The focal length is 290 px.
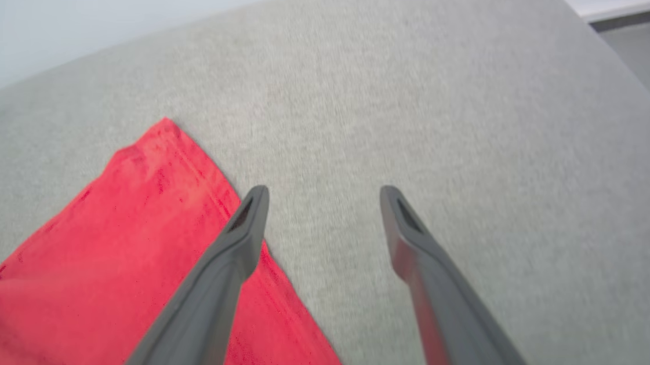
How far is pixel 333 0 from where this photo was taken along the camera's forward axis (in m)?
0.297

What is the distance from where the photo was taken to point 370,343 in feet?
0.544

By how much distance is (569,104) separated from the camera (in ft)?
0.658

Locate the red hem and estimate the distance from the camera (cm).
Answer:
[170, 221], 21.7 cm

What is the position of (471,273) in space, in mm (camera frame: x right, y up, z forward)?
(86, -54, 168)

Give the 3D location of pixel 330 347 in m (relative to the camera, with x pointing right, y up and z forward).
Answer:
(0.003, -0.098, 0.168)

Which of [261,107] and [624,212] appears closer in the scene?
[624,212]

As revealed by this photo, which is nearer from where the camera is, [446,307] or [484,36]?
[446,307]

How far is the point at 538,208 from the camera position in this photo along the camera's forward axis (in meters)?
0.177

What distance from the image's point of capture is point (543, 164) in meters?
0.187

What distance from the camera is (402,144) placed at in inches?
8.14

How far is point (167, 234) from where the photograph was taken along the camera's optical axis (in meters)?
0.213

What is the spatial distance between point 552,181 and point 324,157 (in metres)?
0.151

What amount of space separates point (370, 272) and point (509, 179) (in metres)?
0.109

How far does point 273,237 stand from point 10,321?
0.226 m

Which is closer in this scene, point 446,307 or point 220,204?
point 446,307

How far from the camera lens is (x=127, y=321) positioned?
19.4 cm

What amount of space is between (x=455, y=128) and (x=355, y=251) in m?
0.115
